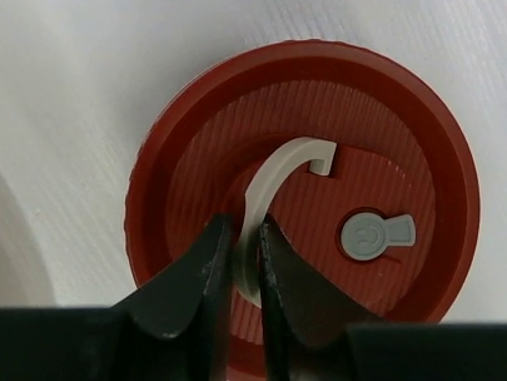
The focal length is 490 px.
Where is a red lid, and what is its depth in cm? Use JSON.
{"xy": [403, 159], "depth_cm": 15.6}
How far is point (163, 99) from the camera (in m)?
0.205
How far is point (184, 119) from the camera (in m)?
0.143
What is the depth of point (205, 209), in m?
0.155
